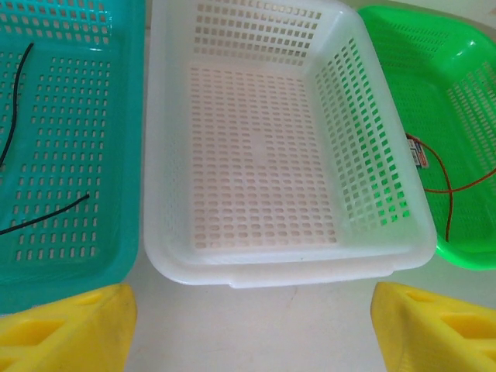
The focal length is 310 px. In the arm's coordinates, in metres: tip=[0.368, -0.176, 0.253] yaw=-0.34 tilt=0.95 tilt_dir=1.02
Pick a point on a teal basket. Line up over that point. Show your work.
Teal basket: pixel (85, 108)
Going straight down, the gripper lands at: (186, 327)
Offset right in the image: about -0.140 m
Offset up in the image: about 0.233 m
Image right, in the arm's axes = (cos(yaw), sin(yaw)) = (cos(-0.34), sin(-0.34)) = (0.943, -0.333)
Image up, in the arm's axes = (-sin(yaw), cos(yaw)) = (0.333, 0.943)
Move = offset right * image right + offset up * image up = -0.140 * (0.943, -0.333) + 0.233 * (0.333, 0.943) = (-0.054, 0.266) m
Goal = tip + move = (0.368, -0.176) + (-0.054, 0.266) = (0.314, 0.090) m
Distance to move = sqrt((-0.054)^2 + 0.266^2) = 0.271 m
Lined up to begin with (within 0.02 m)? 0.271 >= 0.02, so no
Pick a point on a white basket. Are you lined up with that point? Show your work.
White basket: pixel (248, 155)
Going straight down, the gripper lands at: (186, 327)
Offset right in the image: about 0.059 m
Offset up in the image: about 0.199 m
Image right, in the arm's axes = (cos(yaw), sin(yaw)) = (cos(-0.34), sin(-0.34)) = (0.943, -0.333)
Image up, in the arm's axes = (-sin(yaw), cos(yaw)) = (0.333, 0.943)
Move = offset right * image right + offset up * image up = 0.059 * (0.943, -0.333) + 0.199 * (0.333, 0.943) = (0.122, 0.168) m
Goal = tip + move = (0.368, -0.176) + (0.122, 0.168) = (0.490, -0.008) m
Distance to move = sqrt(0.122^2 + 0.168^2) = 0.208 m
Lined up (within 0.02 m)? 0.208 >= 0.02, so no
